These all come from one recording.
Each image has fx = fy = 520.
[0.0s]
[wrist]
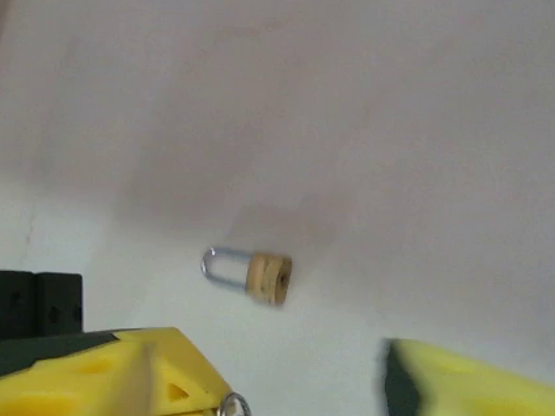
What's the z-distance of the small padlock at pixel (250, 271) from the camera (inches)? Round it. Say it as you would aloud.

fourteen inches

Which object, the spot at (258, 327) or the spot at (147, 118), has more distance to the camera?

the spot at (147, 118)

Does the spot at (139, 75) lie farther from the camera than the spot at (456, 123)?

yep

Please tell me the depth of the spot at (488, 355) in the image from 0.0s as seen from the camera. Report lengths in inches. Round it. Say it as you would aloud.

ten inches

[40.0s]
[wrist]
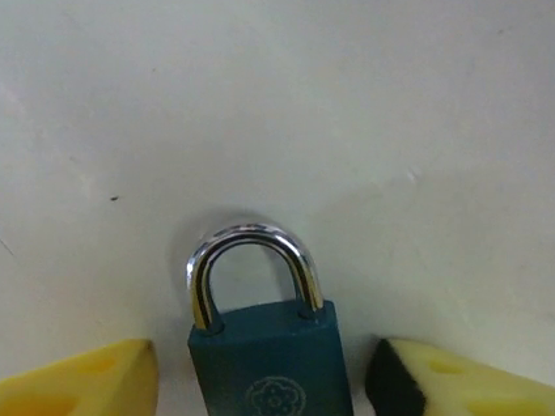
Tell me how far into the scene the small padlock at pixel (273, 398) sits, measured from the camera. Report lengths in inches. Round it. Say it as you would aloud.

three inches

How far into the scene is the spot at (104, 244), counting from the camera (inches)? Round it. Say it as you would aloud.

three inches

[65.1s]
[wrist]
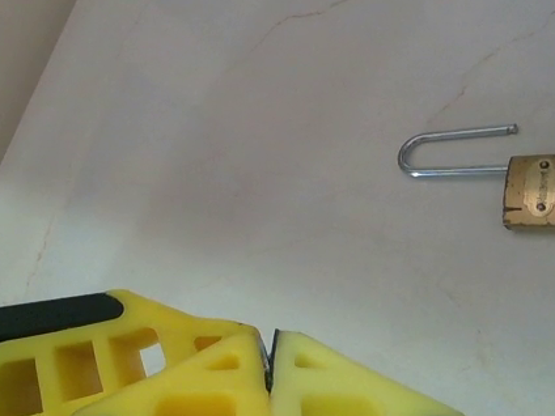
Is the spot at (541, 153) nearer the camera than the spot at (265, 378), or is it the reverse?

the spot at (265, 378)

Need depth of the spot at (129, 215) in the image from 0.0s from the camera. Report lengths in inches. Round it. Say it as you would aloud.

seventeen inches

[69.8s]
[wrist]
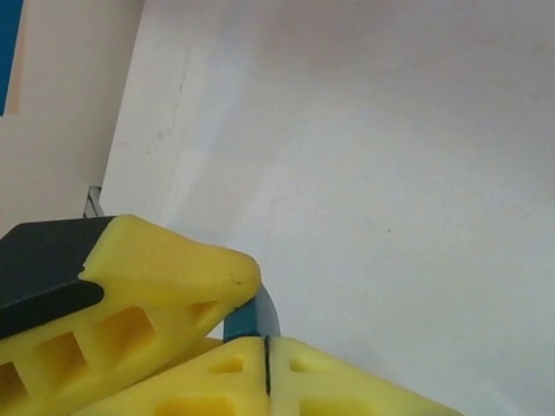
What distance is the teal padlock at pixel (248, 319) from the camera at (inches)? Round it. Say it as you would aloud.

four inches

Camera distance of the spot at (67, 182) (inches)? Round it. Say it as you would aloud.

twenty-seven inches

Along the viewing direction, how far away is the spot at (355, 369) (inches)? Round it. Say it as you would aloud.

three inches

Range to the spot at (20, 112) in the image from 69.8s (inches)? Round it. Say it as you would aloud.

twenty-five inches

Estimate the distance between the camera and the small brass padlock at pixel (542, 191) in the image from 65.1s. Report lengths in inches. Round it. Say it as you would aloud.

eight inches

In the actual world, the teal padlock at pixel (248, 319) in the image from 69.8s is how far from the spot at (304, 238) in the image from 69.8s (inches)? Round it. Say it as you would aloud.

seven inches

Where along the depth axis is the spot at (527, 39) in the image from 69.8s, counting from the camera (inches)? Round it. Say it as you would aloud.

seven inches

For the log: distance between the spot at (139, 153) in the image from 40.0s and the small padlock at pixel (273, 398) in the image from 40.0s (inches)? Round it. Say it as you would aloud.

two inches

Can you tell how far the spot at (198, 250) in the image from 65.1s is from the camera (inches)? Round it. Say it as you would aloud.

thirteen inches

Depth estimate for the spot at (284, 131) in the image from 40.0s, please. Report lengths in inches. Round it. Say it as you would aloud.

three inches

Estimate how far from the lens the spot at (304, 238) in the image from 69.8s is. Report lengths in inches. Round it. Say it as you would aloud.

eleven inches

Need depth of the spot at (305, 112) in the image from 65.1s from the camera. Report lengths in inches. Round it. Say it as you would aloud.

twelve inches

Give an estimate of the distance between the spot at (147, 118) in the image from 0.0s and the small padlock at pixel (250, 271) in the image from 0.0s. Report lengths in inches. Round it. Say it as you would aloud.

seven inches

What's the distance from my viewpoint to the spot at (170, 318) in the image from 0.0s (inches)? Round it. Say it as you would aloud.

fifteen inches

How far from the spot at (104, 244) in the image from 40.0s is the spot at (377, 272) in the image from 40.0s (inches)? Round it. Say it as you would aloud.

two inches

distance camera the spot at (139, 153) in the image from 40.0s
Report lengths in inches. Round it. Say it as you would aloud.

three inches

